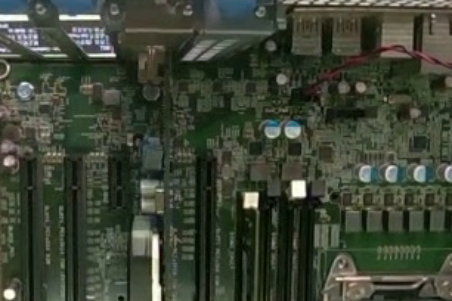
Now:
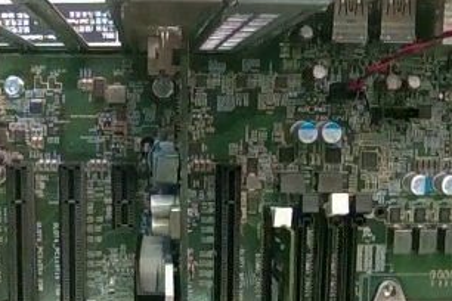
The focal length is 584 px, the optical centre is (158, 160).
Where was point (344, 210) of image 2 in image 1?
[302, 194]
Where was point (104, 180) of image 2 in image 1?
[101, 170]
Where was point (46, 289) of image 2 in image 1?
[53, 263]
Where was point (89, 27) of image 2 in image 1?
[89, 40]
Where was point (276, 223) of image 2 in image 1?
[246, 205]
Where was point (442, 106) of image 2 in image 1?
[386, 108]
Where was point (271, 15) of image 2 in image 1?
[232, 40]
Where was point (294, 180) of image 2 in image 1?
[262, 170]
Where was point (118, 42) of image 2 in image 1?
[114, 53]
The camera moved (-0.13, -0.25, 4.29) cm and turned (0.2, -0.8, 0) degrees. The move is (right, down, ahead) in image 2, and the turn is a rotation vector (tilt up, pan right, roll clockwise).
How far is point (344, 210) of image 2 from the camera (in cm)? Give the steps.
Same point in image 1: (302, 194)
Lens distortion: small
Corrected for the turn = (302, 194) rotated by (-0.2, 0.8, 0) degrees = (311, 196)
Parallax in x = 311 - 344 = -33 px
Pixels from centre = 311 - 158 = 153 px
Depth = (focal length * move right - pixels from centre * move ahead) / parallax = (584 * (-0.13) - 153 * 4.29) / (-33) = (-75.92 - 656.37) / (-33) = -732.29 / (-33) = 22.2 cm
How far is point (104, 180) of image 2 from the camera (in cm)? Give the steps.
Same point in image 1: (101, 170)
Lens distortion: small
Corrected for the turn = (101, 170) rotated by (-0.2, 0.8, 0) degrees = (109, 172)
Parallax in y = 172 - 180 = -8 px, too small to triangulate
Depth ≈ 23.1 cm
